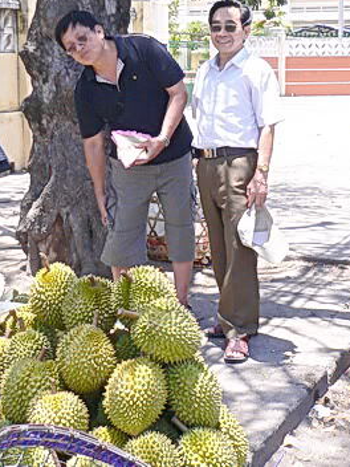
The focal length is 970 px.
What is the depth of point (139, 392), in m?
3.379
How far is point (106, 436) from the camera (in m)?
3.406
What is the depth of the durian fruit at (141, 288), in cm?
378.4
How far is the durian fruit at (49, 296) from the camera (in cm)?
392.4
